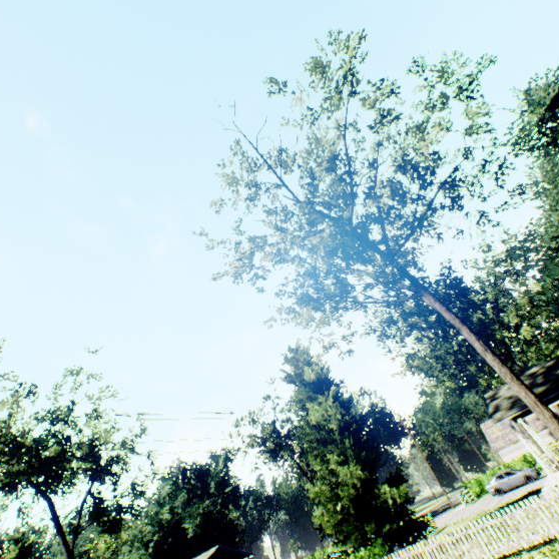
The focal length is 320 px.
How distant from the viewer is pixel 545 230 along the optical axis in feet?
88.0

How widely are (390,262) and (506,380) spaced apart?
7644mm

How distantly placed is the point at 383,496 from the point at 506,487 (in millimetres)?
18215

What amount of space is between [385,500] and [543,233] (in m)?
26.5

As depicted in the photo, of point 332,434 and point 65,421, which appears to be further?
point 65,421

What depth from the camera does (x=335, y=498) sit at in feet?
66.9

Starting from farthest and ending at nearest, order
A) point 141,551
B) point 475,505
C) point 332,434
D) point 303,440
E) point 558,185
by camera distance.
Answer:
point 141,551
point 475,505
point 558,185
point 303,440
point 332,434

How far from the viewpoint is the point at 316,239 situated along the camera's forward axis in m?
20.1

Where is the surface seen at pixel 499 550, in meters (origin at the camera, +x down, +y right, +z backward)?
(10.34, 8.40, -12.11)

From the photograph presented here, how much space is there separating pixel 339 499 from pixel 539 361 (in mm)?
85479

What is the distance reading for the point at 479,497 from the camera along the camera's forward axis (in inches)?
1510

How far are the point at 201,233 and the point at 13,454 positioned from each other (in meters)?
23.3

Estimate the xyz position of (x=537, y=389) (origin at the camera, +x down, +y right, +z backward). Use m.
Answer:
(7.10, 16.69, -20.79)

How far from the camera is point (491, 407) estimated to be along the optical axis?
74.9 ft

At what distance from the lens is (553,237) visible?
27999 millimetres

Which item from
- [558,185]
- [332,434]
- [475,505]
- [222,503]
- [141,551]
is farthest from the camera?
[222,503]

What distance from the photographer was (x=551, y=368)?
73.2 ft

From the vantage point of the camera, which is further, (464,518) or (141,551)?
(141,551)

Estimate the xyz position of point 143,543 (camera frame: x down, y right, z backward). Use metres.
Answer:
(43.33, -22.25, -51.41)

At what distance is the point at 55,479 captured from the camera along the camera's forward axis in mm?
22847

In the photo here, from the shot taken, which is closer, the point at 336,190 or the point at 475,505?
the point at 336,190

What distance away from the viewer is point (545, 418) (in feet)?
44.4

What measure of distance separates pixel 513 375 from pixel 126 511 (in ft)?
107
